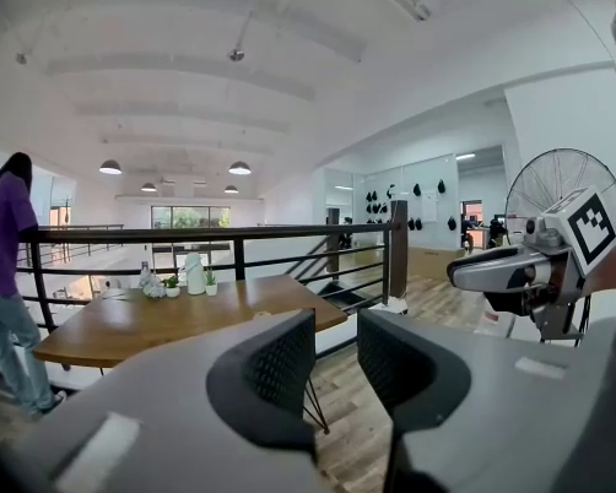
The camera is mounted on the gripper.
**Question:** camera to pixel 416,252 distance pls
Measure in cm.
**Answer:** 321.7 cm

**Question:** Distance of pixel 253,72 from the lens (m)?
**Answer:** 2.403 m

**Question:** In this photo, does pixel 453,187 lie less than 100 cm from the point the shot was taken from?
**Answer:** no

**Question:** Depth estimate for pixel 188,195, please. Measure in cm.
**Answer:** 540.4 cm

